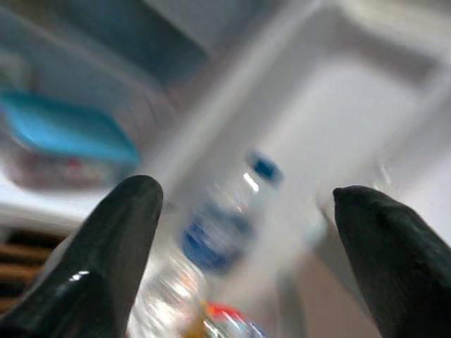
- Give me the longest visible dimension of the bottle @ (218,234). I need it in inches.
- 4.9 in
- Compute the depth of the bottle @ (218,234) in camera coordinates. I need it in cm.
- 27.5 cm
